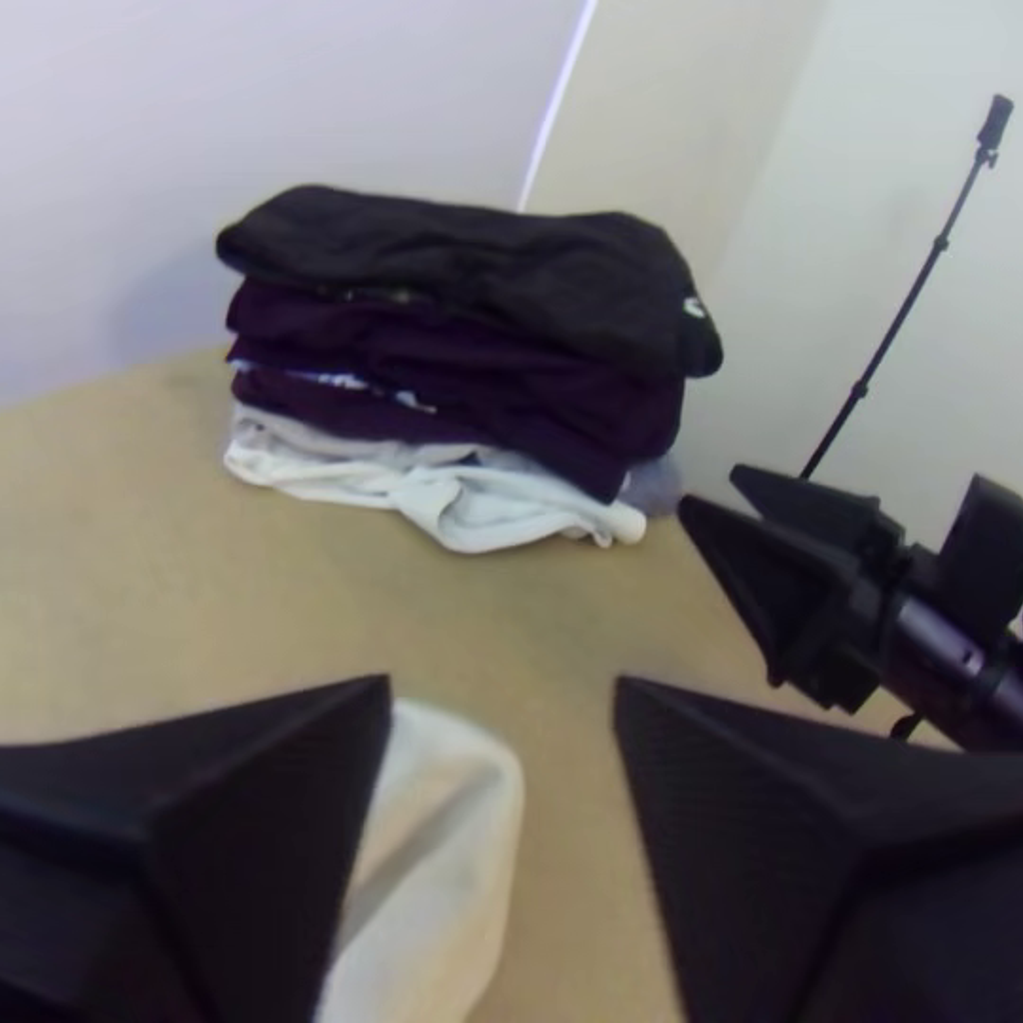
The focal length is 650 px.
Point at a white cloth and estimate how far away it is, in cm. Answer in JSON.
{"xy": [491, 506], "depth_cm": 44.8}
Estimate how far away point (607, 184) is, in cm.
105.7
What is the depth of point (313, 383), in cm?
39.8
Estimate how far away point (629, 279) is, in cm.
42.3
